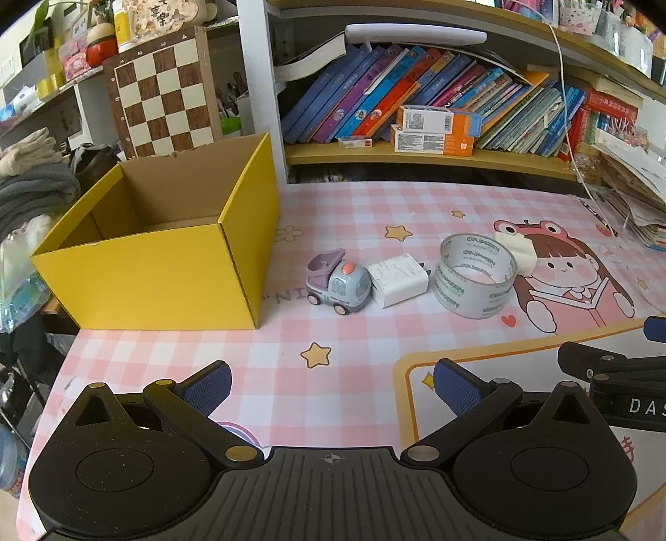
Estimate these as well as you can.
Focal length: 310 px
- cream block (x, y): (523, 254)
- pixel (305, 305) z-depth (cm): 30
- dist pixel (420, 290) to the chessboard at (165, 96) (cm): 39
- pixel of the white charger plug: (398, 280)
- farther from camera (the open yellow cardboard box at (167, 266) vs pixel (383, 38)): pixel (383, 38)
